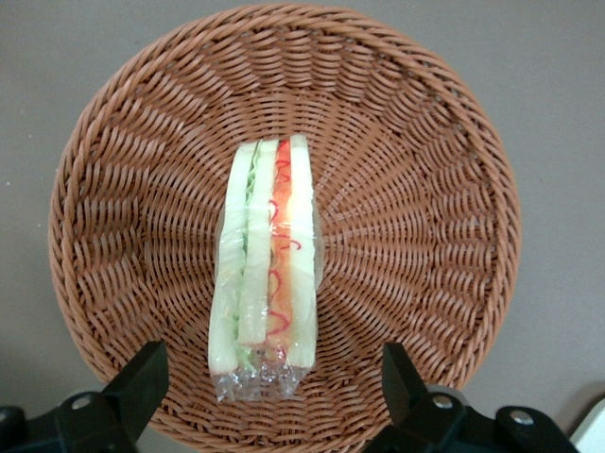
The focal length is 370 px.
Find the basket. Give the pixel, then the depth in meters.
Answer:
(416,189), 0.266 meters

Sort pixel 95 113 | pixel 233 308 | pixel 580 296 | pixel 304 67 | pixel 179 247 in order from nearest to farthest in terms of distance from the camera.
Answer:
pixel 233 308 → pixel 95 113 → pixel 304 67 → pixel 179 247 → pixel 580 296

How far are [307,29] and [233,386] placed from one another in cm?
19.7

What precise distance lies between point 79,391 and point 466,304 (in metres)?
0.300

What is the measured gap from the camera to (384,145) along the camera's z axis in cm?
26.1

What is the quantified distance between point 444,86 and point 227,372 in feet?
0.649

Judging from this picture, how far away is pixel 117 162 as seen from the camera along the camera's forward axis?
234 mm

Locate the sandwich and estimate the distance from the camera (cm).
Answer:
(269, 255), 18.5 cm

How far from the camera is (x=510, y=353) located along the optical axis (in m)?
0.303

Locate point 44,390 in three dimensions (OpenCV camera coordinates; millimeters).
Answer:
(-204, 125, 286)

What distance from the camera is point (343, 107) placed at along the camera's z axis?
26.0 centimetres

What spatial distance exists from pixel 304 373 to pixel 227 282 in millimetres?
55

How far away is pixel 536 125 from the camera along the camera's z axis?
28.1cm

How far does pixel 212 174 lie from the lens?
25.9 centimetres

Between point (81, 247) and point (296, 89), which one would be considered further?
point (296, 89)

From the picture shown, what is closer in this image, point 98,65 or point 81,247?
point 81,247

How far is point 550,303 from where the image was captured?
299 millimetres

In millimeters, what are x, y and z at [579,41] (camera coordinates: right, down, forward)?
(206, -142, 274)

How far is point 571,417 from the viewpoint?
12.31 inches
